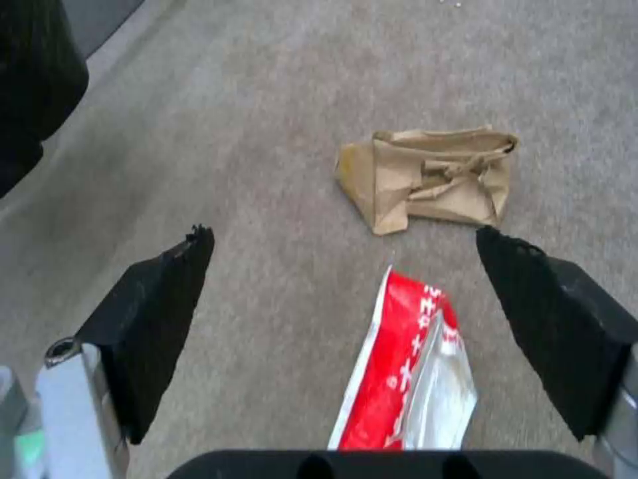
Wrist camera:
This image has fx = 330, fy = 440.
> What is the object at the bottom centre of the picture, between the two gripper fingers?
A red and silver wrapper
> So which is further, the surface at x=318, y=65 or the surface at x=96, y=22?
The surface at x=96, y=22
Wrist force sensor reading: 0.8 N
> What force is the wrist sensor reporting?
0.8 N
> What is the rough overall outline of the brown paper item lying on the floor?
Roughly rectangular
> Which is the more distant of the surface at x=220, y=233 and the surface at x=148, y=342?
The surface at x=220, y=233
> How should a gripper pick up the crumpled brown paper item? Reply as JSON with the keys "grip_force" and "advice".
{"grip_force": "light", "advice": "Close the fingers gently across its narrower side and lift slowly so the paper does not tear."}
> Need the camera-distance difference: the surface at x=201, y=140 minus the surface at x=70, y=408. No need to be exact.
42 cm
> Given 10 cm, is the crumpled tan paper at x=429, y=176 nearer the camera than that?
Nope
